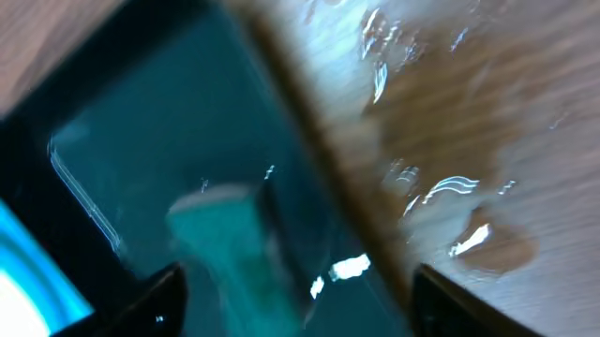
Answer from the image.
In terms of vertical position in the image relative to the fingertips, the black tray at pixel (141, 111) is further up.
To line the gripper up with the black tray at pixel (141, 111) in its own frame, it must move 2.7 cm up.
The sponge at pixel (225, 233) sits 7.7 cm from the gripper's fingertips.
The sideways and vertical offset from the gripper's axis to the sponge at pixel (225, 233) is 3.8 cm left and 2.8 cm down.
